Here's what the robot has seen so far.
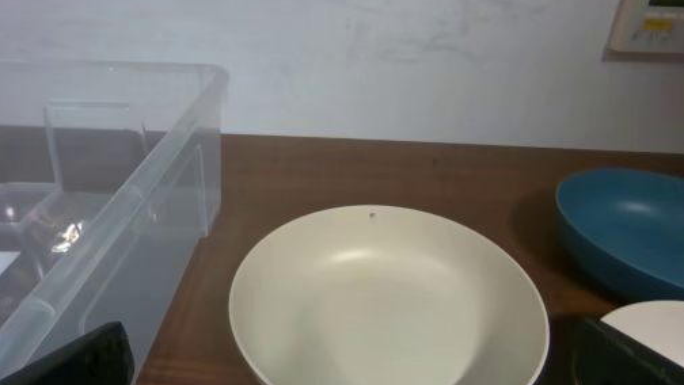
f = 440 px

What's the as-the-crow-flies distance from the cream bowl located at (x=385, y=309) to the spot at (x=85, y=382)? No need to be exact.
It's about 278 mm.
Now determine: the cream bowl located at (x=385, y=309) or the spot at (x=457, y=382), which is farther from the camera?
The cream bowl located at (x=385, y=309), I'd say.
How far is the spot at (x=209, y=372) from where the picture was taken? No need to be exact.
About 287 mm from the camera.
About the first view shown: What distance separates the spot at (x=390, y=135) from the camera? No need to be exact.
Roughly 626 mm from the viewpoint.
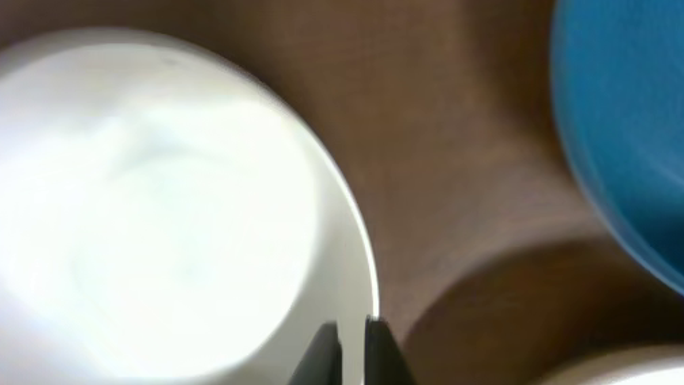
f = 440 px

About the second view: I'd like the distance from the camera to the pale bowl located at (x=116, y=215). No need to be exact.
That's 221 mm.
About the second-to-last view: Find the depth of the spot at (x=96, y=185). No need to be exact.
Depth: 464 mm.
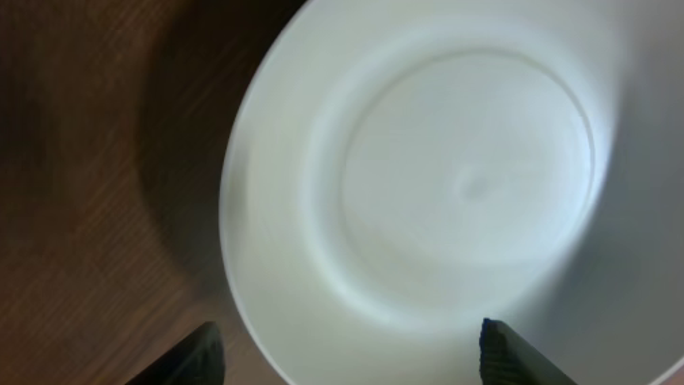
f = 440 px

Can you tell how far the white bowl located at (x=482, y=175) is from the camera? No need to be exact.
Maybe 199 mm.
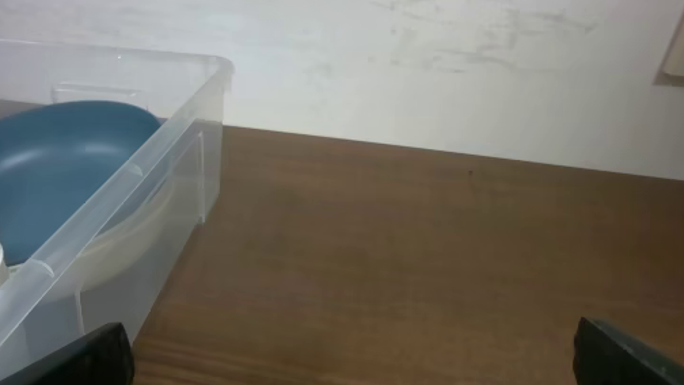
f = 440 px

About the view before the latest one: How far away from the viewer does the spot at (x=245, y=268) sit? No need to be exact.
Estimated at 156 mm.
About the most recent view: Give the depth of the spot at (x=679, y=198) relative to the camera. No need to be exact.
Maybe 554 mm.
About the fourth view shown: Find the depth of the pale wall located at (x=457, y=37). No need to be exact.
Looks like 548 mm.
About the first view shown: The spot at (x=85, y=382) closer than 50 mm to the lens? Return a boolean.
false
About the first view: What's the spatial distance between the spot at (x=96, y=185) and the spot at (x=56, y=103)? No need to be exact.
Looks like 90 mm.
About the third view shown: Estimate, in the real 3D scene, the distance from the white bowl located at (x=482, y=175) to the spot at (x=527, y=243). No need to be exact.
Around 44 mm.
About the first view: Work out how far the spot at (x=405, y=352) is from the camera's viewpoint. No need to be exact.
Approximately 307 mm.
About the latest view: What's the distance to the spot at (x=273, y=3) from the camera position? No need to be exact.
Roughly 555 mm.
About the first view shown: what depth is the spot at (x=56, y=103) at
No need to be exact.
Its depth is about 424 mm.
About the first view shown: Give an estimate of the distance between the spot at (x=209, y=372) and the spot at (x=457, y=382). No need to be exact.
roughly 161 mm
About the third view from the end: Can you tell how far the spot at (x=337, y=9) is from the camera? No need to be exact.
Depth: 200 mm.
